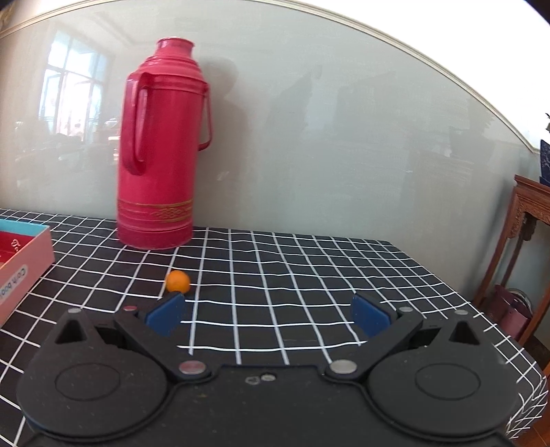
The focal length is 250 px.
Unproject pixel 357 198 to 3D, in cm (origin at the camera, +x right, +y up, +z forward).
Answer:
(21.7, 8.6, 59.4)

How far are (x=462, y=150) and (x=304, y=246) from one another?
0.618 metres

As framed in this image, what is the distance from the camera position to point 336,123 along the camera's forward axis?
524mm

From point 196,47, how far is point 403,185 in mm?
604

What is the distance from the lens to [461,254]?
748 millimetres

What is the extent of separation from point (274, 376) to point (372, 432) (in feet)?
0.089

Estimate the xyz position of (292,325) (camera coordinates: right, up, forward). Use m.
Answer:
(0.028, -0.107, 0.284)

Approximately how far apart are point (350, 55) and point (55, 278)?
0.712 meters

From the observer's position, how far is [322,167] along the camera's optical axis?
1.815 ft

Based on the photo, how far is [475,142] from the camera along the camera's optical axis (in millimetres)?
604

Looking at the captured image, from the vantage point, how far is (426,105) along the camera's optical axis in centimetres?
53.7

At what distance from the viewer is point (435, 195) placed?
2.087ft

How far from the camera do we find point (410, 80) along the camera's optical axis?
0.508m

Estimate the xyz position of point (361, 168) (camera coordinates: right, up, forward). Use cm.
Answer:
(22.3, 15.6, 56.9)

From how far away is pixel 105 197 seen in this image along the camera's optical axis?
19.09 inches

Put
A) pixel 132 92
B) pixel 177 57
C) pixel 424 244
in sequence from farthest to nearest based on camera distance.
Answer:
pixel 424 244, pixel 177 57, pixel 132 92

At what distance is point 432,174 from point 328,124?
1.173 ft

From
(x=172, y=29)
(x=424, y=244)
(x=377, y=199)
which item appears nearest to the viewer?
(x=172, y=29)

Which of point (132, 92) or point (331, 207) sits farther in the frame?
point (331, 207)

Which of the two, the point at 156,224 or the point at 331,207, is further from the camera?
the point at 331,207

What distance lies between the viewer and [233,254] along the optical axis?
1.422ft

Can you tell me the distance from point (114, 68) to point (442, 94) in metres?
0.850

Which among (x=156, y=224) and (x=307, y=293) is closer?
(x=307, y=293)
